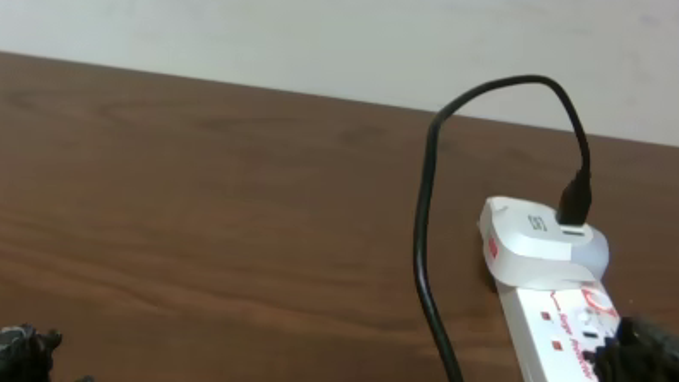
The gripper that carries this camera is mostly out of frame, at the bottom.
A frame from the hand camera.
Find the left/right offset of the socket located at x=559, y=365 relative to the tips of the gripper.
A) 5 inches to the left
B) 5 inches to the right
Answer: B
What forward advance puts the fingertips level with the socket located at x=559, y=365?
A) 6 inches
B) 11 inches
Answer: A
